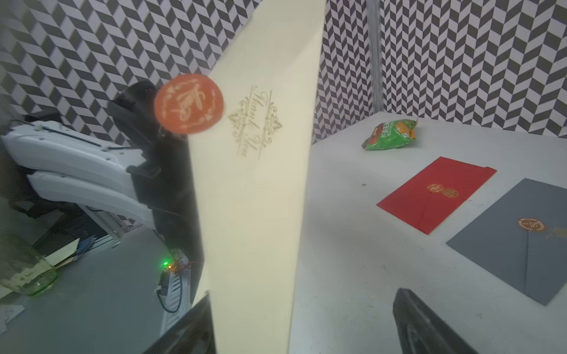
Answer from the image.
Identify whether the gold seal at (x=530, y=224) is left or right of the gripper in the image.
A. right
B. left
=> A. right
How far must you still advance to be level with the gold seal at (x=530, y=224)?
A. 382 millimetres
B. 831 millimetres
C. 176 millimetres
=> C. 176 millimetres
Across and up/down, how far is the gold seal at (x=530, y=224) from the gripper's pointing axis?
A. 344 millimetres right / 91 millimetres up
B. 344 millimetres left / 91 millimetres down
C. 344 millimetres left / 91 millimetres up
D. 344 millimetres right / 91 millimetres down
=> D. 344 millimetres right / 91 millimetres down
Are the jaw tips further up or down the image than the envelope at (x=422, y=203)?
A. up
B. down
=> B. down
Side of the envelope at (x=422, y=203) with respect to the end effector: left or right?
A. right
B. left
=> A. right
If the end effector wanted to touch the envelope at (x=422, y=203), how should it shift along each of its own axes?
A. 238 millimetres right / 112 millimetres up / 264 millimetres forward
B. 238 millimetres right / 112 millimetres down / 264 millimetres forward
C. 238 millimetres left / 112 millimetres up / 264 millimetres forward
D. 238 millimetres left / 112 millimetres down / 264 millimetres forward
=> B. 238 millimetres right / 112 millimetres down / 264 millimetres forward
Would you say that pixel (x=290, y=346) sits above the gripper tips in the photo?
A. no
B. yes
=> A. no
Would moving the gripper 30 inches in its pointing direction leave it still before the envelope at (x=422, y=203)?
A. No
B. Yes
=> A. No
